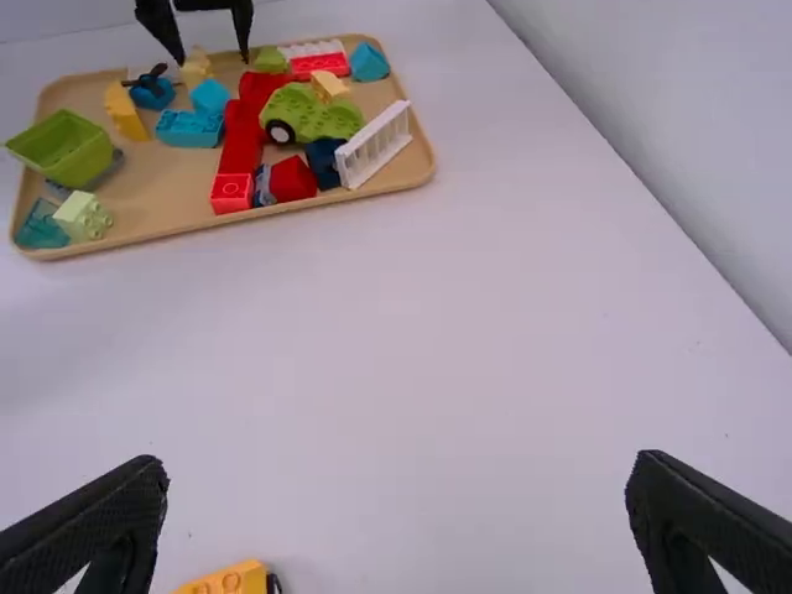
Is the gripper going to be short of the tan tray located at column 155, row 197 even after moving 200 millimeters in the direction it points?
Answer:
yes
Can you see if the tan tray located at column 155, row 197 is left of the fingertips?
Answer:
yes
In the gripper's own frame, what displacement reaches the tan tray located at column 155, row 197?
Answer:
left by 226 millimeters / down by 34 millimeters / forward by 372 millimeters
